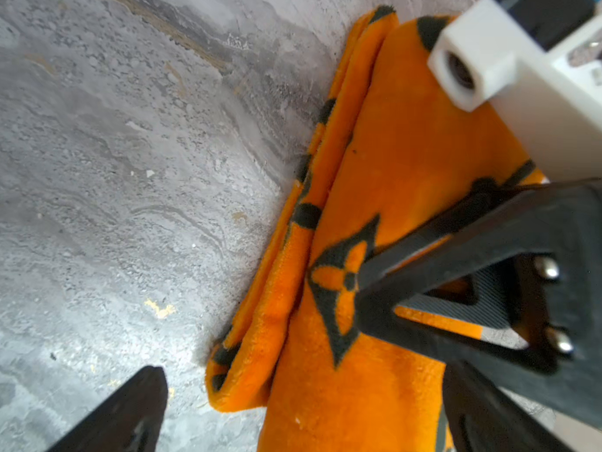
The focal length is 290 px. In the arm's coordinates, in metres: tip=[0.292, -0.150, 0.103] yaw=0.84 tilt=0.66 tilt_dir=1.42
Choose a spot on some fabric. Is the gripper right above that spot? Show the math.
Fabric: at (400, 152)
Going straight down, the gripper lands at: (224, 277)
Error right in the picture ≈ 0.065 m
Error up in the picture ≈ 0.066 m
Picture right, in the arm's axes = (cos(yaw), sin(yaw)) = (cos(0.84), sin(0.84)) = (0.667, 0.745)
Picture up, in the arm's axes = (-sin(yaw), cos(yaw)) = (-0.745, 0.667)
Move = error right × picture right + error up × picture up = 0.065 × (0.667, 0.745) + 0.066 × (-0.745, 0.667) = (-0.006, 0.092) m
New position = tip + move = (0.292, -0.150) + (-0.006, 0.092) = (0.286, -0.058) m
Distance to move = √((-0.006)² + 0.092²) = 0.092 m
Lined up (within 0.02 m)? 0.092 ≥ 0.02, so no
